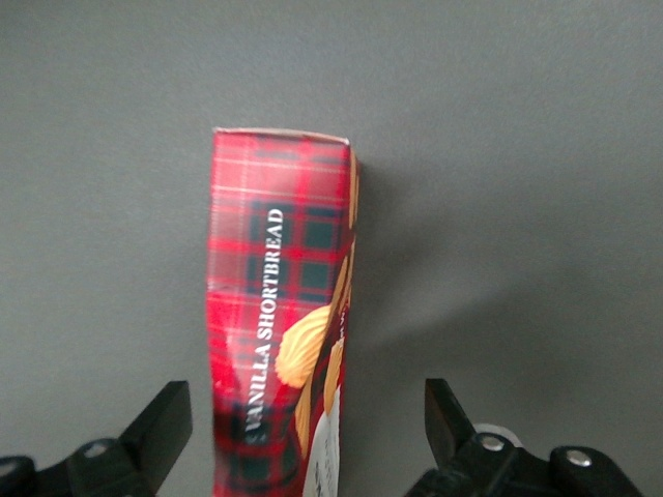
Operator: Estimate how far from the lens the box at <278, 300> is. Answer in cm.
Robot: Depth: 11.5 cm.
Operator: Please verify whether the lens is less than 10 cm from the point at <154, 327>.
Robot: no
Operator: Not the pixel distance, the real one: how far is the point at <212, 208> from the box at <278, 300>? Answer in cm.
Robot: ~3.1 cm
